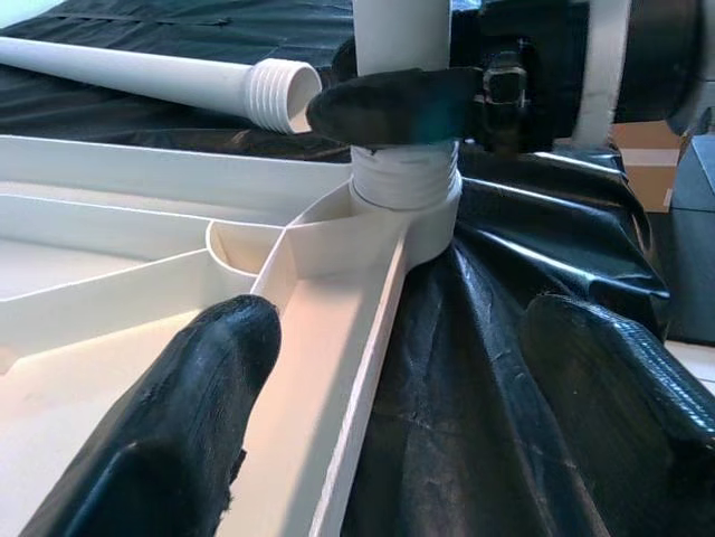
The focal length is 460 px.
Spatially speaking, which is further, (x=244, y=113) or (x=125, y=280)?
(x=244, y=113)

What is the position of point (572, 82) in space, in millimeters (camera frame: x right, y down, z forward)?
(67, -59, 145)

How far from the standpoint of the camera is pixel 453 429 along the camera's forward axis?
0.552 feet

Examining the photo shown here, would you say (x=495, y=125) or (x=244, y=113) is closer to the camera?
(x=495, y=125)

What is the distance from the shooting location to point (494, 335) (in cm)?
19.5

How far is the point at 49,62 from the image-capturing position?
0.390 metres

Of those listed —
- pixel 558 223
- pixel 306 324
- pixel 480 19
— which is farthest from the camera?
pixel 558 223

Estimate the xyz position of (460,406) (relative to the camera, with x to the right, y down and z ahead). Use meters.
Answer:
(0.038, 0.053, 0.174)

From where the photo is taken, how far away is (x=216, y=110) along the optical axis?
0.331 metres

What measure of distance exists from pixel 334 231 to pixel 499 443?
105 mm

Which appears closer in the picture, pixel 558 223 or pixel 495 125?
pixel 495 125

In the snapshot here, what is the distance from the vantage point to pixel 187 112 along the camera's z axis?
0.341 metres

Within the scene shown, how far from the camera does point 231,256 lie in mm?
203

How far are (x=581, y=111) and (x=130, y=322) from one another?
0.626 ft

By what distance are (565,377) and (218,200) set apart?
0.668 feet

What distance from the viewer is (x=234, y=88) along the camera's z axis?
316 mm

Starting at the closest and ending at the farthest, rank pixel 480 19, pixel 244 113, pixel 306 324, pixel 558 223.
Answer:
pixel 480 19 → pixel 306 324 → pixel 558 223 → pixel 244 113

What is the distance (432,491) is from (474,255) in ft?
0.373

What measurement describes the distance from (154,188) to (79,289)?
83 millimetres

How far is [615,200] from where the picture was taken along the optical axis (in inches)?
9.88

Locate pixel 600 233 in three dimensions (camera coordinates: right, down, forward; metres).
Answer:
(0.122, -0.018, 0.232)

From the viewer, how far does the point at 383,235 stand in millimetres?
201

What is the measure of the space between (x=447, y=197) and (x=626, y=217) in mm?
112
